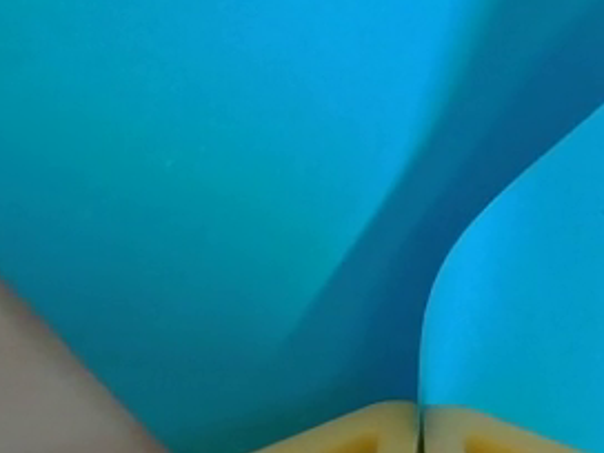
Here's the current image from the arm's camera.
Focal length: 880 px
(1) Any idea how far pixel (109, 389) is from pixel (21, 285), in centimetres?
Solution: About 1.3 centimetres
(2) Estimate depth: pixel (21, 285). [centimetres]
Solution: About 8.4 centimetres
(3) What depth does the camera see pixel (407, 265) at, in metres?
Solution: About 0.100 metres
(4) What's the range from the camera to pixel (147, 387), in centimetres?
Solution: About 9.0 centimetres
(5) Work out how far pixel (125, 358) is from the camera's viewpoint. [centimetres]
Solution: About 8.8 centimetres
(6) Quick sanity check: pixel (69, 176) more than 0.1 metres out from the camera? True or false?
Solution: False
